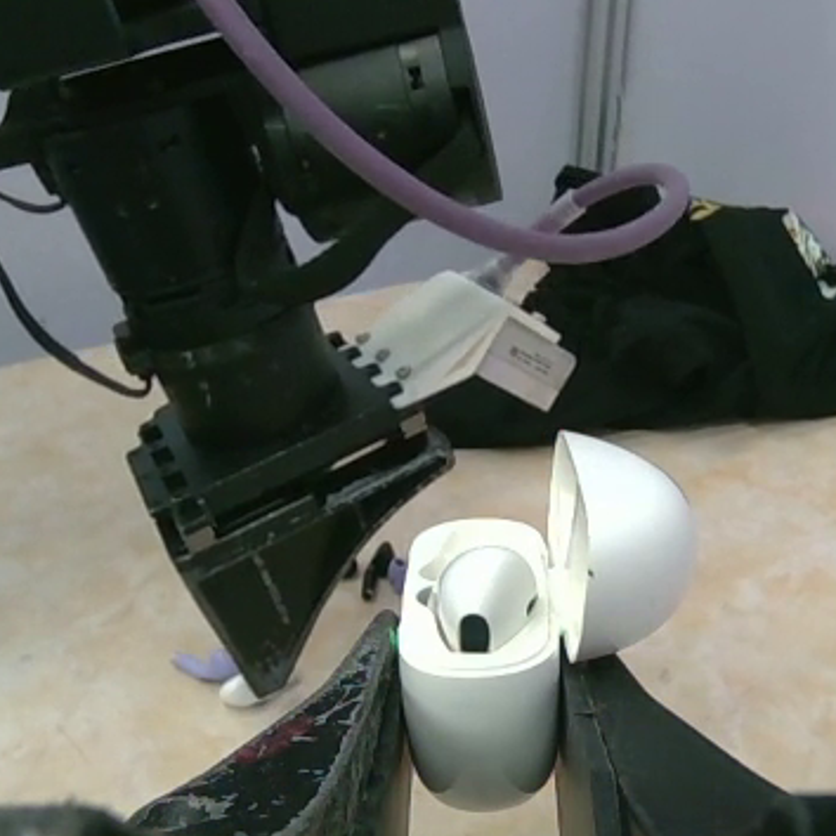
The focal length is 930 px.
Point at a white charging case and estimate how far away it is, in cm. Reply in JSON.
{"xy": [612, 567], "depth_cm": 11.1}
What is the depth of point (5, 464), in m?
0.54
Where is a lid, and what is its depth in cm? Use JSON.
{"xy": [619, 516], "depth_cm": 11.4}
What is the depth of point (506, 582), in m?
0.12
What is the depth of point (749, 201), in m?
0.80
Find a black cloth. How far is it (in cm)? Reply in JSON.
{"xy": [728, 319], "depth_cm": 59.2}
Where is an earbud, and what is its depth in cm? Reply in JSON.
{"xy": [482, 603], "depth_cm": 11.5}
